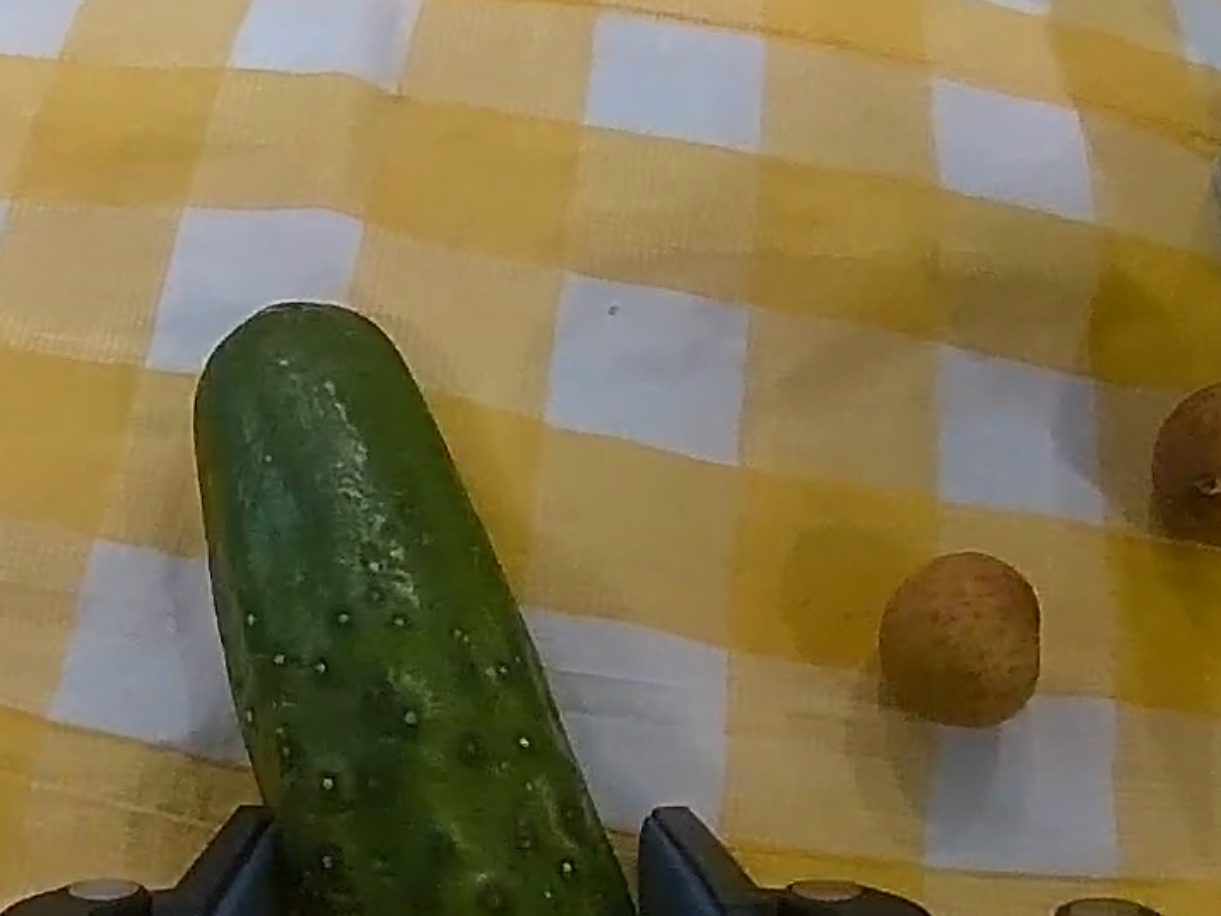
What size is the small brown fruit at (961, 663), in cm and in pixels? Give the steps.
Physical span ≈ 2.4 cm
Endpoints: (961, 552), (961, 727)
Span in pixels = 727 - 552 = 175 px
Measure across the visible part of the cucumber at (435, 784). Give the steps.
Physical span ≈ 3.5 cm
Endpoints: (281, 844), (565, 734)
Span in pixels = √((565 - 281)² + (844 - 734)²) = 305 px
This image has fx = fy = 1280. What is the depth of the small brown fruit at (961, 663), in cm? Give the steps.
Depth = focal length · physical span / span in pixels = 1280 · 2.4 / 175 = 17.6 cm
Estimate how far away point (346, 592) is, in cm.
14.7
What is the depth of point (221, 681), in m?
0.175
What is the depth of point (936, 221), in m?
0.208
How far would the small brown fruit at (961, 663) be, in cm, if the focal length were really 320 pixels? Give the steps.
Depth = focal length · physical span / span in pixels = 320 · 2.4 / 175 = 4.4 cm
